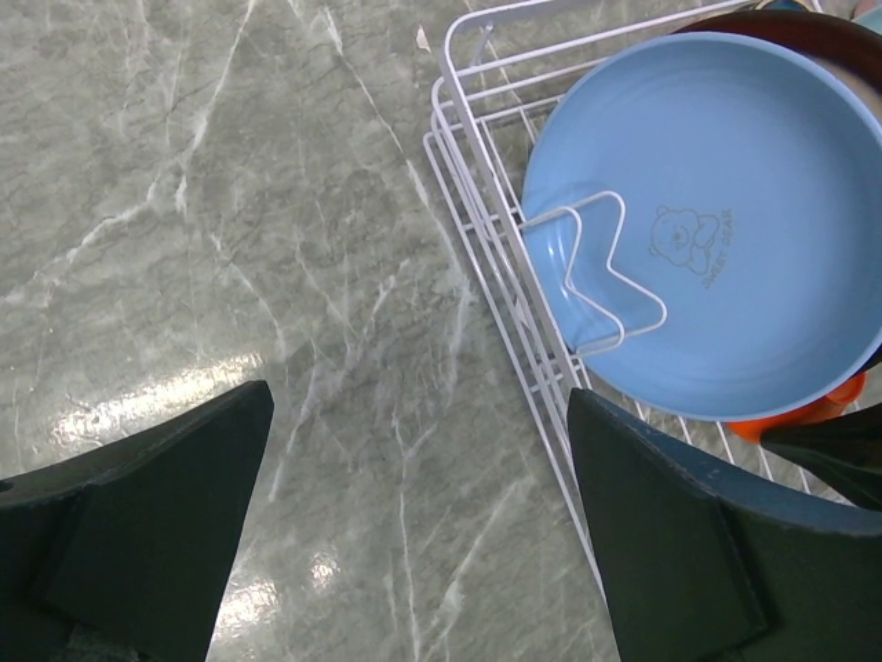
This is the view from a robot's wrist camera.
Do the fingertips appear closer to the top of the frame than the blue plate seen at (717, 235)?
No.

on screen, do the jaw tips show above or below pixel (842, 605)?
The jaw tips appear above pixel (842, 605) in the picture.

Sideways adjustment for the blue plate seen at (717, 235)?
The side-to-side move that centers the gripper on the blue plate seen at (717, 235) is 15.0 cm right.

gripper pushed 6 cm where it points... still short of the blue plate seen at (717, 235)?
yes

